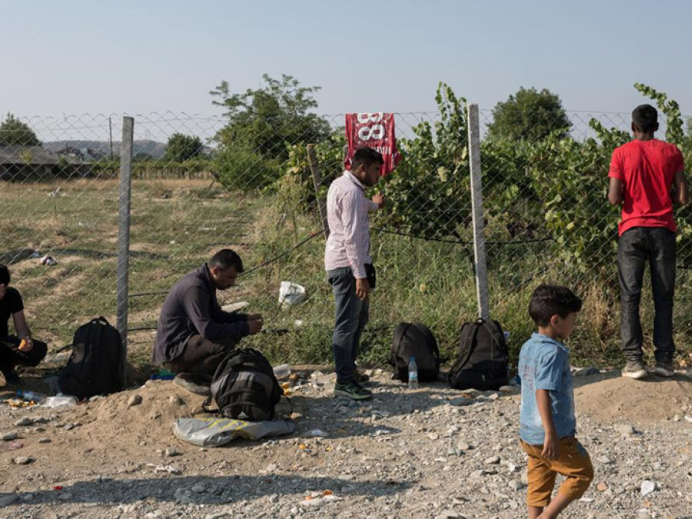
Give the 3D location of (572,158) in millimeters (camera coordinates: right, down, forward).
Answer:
(1974, -877, 7159)

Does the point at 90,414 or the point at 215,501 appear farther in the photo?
the point at 90,414

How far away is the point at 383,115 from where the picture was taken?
666cm

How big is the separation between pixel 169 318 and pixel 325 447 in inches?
58.3

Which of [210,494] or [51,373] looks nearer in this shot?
[210,494]

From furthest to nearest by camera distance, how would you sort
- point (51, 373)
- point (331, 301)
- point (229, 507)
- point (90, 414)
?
point (331, 301) > point (51, 373) > point (90, 414) > point (229, 507)

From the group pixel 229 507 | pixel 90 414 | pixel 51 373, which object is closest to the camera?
pixel 229 507

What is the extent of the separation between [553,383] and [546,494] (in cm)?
50

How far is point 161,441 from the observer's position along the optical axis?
495 cm

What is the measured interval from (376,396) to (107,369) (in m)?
1.93

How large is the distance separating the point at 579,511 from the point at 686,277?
422 centimetres

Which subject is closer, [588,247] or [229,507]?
[229,507]

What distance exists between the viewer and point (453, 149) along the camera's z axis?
7.94 m

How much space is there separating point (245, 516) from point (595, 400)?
2.68 metres

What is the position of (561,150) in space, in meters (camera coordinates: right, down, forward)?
(1.97, -0.99, 7.52)

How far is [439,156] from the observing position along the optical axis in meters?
8.03

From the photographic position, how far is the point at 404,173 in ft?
27.1

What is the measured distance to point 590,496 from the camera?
410cm

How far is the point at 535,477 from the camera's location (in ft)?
11.5

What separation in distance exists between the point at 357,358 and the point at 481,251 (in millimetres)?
1316

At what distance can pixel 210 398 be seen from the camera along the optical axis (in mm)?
5242

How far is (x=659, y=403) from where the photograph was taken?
5.42 meters

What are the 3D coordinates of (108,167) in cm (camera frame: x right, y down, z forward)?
(-196, -76, 679)
